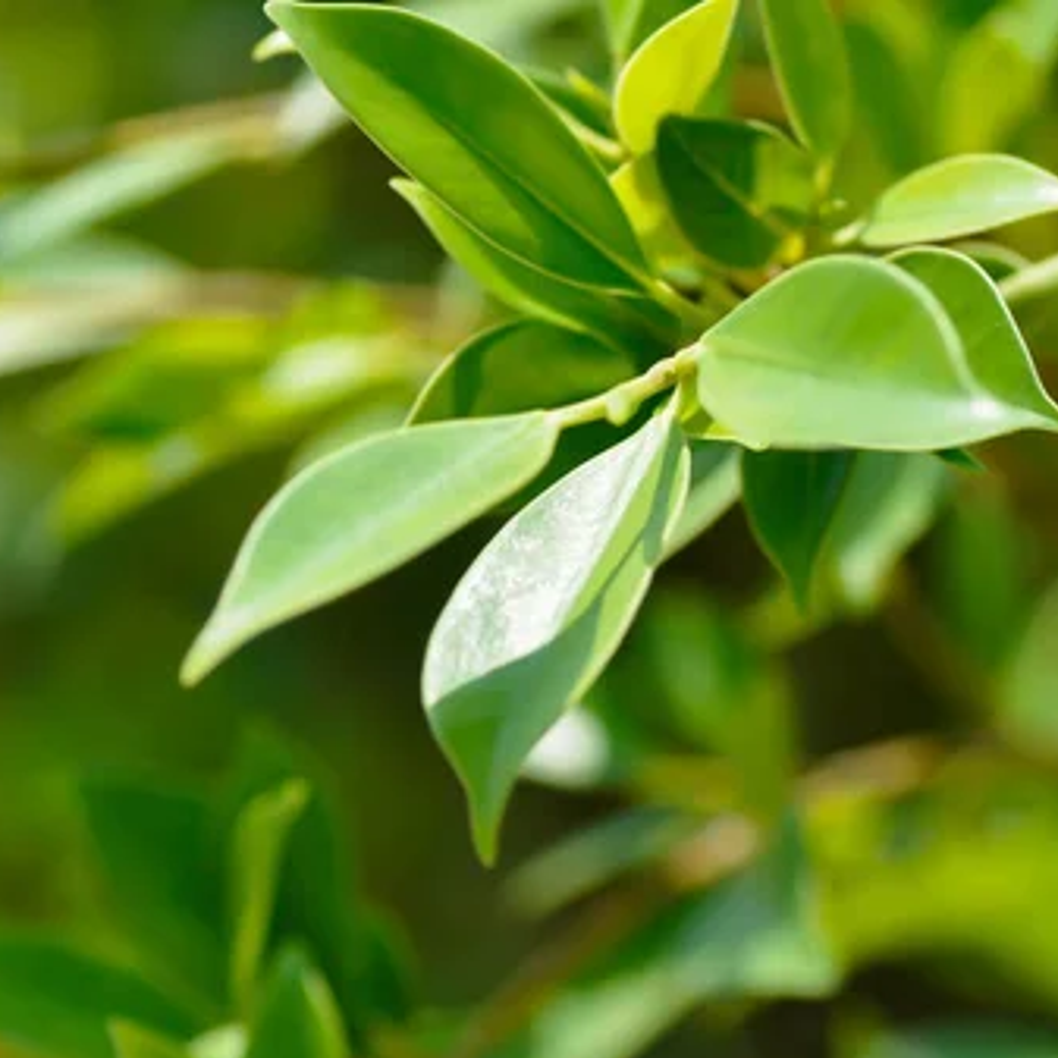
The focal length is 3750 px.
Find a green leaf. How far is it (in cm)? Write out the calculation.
Location: (547, 613)
Opposite edges: (472, 833), (663, 415)
Span in pixels = √((663 - 472)² + (833 - 415)²) = 460 px
Physical span ≈ 6.0 cm
Distance from the camera = focal length · physical span / span in pixels = 3750 · 6.0 / 460 = 48.9 cm
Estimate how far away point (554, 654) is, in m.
0.487
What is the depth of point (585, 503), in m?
0.496
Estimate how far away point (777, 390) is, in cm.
48.6
